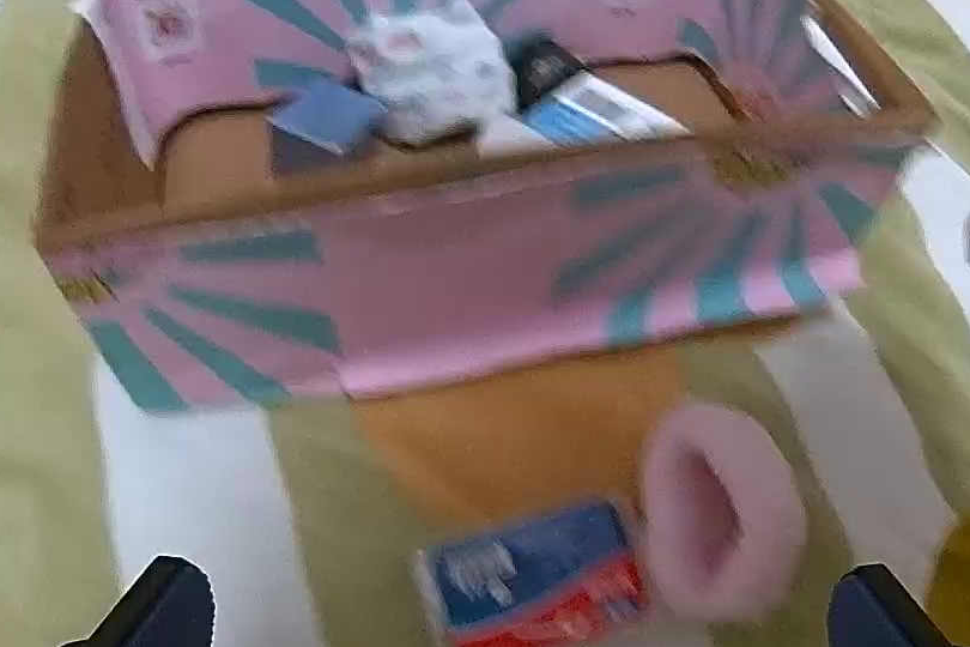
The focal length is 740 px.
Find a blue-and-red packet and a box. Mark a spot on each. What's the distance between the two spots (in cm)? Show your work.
Blue-and-red packet: at (534, 590), depth ~ 23.3 cm
Box: at (473, 278), depth ~ 23.8 cm
Offset in the image plane ~ 10.3 cm
Depth offset = 23.8 - 23.3 = 0.5 cm
Total distance = sqrt(offset in the image plane**2 + depth offset**2) = sqrt(10.3**2 + 0.5**2) = 10.3 cm
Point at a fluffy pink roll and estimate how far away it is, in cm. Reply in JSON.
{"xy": [713, 525], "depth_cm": 24.2}
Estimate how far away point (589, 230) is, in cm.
23.4
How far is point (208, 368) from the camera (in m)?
0.240
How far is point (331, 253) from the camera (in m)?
0.207
